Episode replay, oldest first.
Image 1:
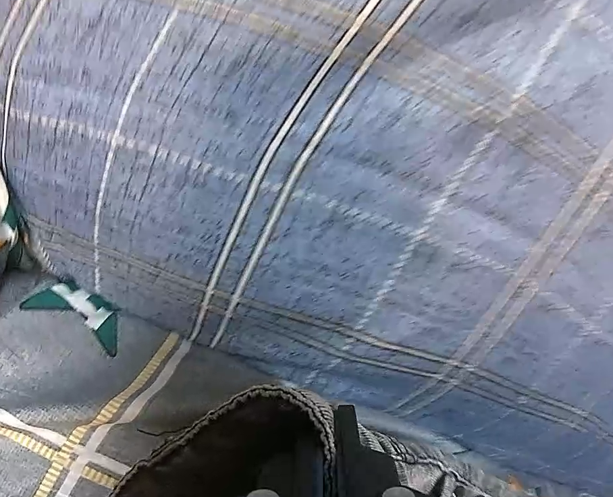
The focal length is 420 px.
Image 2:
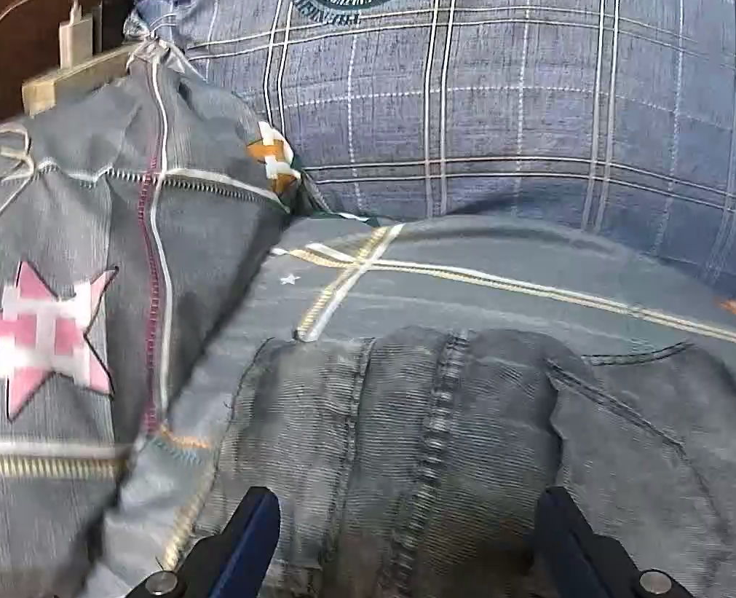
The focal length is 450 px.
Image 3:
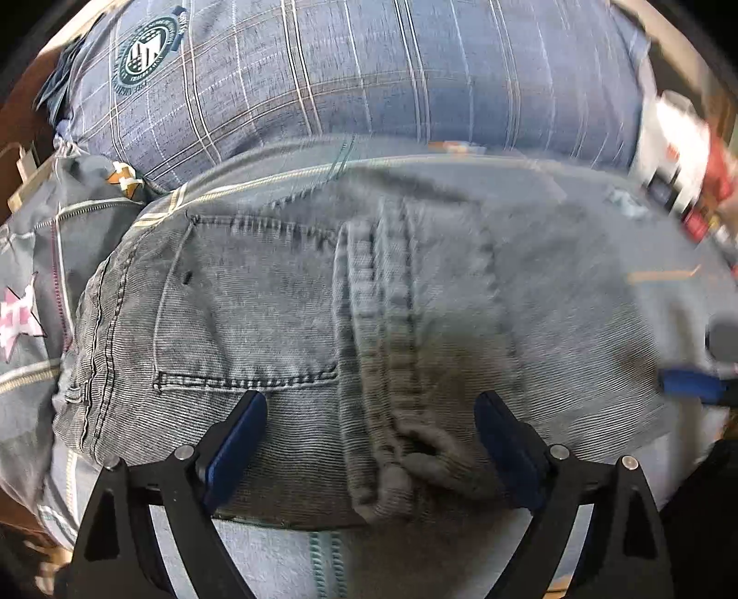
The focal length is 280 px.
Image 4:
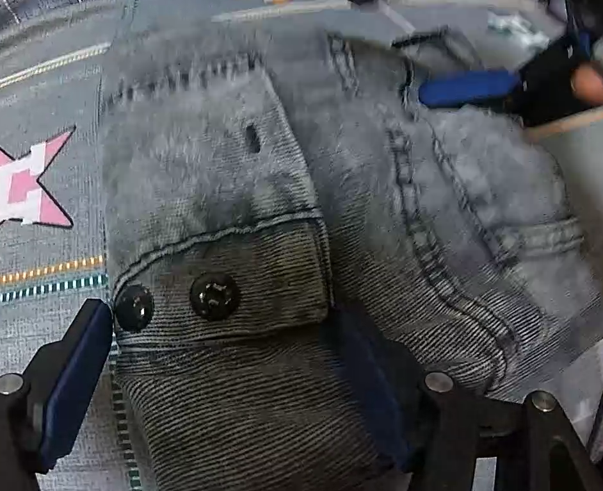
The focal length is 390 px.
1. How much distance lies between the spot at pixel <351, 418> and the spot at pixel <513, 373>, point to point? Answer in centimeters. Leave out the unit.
6.7
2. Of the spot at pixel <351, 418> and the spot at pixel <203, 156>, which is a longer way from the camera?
spot at pixel <203, 156>
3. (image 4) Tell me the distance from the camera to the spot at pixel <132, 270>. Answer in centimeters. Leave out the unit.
12.6
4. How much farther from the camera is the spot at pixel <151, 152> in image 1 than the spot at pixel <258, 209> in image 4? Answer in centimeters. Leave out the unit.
4.5
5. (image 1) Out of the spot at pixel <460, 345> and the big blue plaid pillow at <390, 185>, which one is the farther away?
spot at pixel <460, 345>
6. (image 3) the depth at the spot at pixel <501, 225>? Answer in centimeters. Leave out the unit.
19.1
